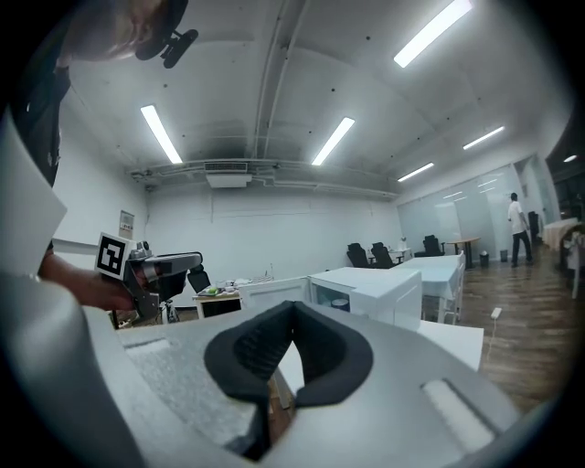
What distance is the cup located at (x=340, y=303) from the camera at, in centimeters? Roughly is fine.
The depth of the cup located at (x=340, y=303) is 57 centimeters.

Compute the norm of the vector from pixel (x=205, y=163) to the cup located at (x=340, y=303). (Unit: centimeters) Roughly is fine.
Between pixel (x=205, y=163) and the cup located at (x=340, y=303), the distance is 315 centimeters.

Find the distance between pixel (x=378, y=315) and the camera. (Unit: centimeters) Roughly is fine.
Measured from the camera, pixel (x=378, y=315) is 31 centimeters away.

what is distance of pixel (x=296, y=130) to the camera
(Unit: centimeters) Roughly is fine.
Pixel (x=296, y=130) lies at roughly 264 centimeters from the camera.

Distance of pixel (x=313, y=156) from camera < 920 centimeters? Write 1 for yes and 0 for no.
1

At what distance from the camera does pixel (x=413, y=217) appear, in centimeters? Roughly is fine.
The estimated depth of pixel (x=413, y=217) from the camera is 424 centimeters.

